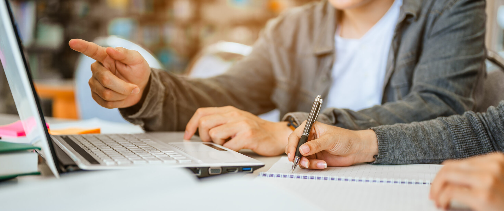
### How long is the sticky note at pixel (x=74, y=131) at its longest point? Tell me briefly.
It's about 9.6 cm long.

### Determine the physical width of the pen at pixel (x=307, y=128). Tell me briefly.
0.9 cm wide.

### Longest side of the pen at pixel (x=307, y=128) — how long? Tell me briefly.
I'd guess 11.4 cm.

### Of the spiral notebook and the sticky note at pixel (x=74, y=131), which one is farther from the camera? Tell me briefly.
The sticky note, it's more distant.

